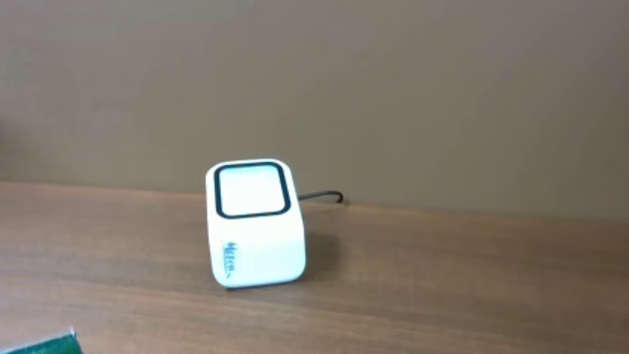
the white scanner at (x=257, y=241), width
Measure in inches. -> 3.4 inches
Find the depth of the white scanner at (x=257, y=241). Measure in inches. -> 17.9 inches
